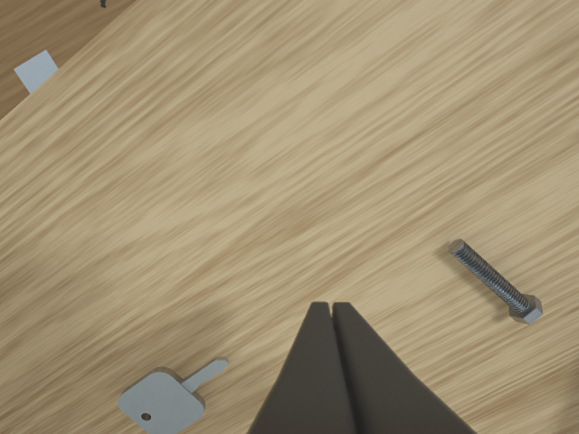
Question: If the jaws kept going straight ahead, would they pass within 2 inches of the key?
(A) No (B) Yes
Answer: A

Question: How far do the fingertips need to slide left or right to match up with the bolt?
(A) left by 3 inches (B) right by 3 inches
Answer: B

Question: How far to the side of the end effector does the surface at [115, 281] lie?
(A) right by 3 inches (B) left by 3 inches
Answer: B

Question: Required end-effector translation to the surface at [80, 372]?
(A) left by 4 inches, then down by 2 inches, then forward by 2 inches (B) right by 4 inches, then up by 2 inches, then forward by 2 inches (C) right by 4 inches, then down by 2 inches, then forward by 2 inches (D) left by 4 inches, then up by 2 inches, then forward by 2 inches
Answer: A

Question: Please give the three-axis offset from the jaws to the surface at [88, 100].
(A) right by 3 inches, then up by 2 inches, then forward by 2 inches (B) left by 3 inches, then down by 2 inches, then forward by 2 inches (C) left by 3 inches, then up by 2 inches, then forward by 2 inches (D) right by 3 inches, then down by 2 inches, then forward by 2 inches
Answer: C

